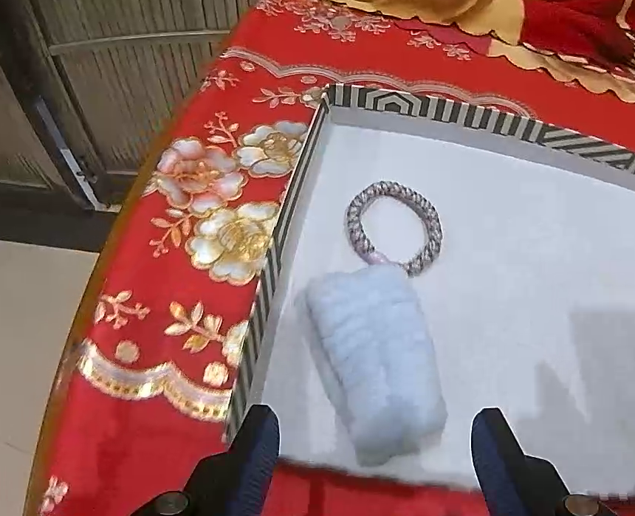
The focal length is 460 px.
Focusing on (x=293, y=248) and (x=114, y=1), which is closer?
(x=293, y=248)

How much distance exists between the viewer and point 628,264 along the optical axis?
0.810ft

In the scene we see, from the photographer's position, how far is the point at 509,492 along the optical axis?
77 millimetres

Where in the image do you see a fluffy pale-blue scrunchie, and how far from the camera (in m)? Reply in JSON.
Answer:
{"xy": [374, 360], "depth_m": 0.184}

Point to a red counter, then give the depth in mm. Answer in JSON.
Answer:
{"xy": [173, 286], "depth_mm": 245}

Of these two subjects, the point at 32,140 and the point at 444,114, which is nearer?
the point at 444,114

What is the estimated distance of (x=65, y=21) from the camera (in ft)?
2.532

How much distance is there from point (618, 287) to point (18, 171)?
1.512 meters

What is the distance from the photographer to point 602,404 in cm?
20.2

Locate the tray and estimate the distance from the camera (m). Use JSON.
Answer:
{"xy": [526, 134], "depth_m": 0.275}

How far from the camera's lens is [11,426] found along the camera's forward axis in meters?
0.997

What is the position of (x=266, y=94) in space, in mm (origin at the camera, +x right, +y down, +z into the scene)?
(-41, -125, 333)

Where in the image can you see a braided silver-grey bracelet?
[394, 226]

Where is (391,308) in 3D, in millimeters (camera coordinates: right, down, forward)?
(32, 22, 193)

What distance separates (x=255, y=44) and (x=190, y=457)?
32.2cm

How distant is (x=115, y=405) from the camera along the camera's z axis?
206mm

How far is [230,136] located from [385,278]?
167 millimetres

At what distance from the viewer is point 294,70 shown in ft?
1.154

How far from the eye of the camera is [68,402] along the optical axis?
0.661 ft

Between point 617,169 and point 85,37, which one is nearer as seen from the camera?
point 617,169

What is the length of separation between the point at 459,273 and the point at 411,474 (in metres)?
0.113
